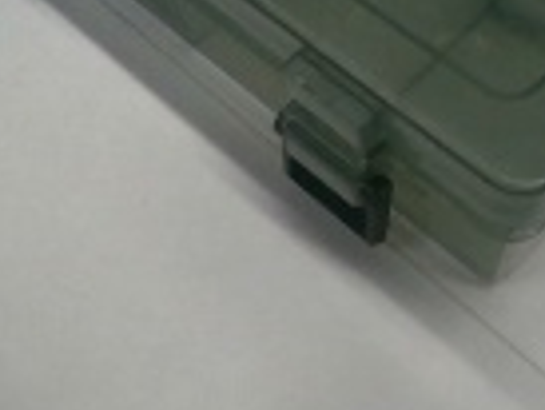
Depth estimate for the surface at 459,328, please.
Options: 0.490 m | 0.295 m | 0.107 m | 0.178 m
0.178 m

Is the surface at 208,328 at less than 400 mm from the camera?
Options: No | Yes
Yes

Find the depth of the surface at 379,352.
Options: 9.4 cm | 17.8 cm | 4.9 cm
17.8 cm

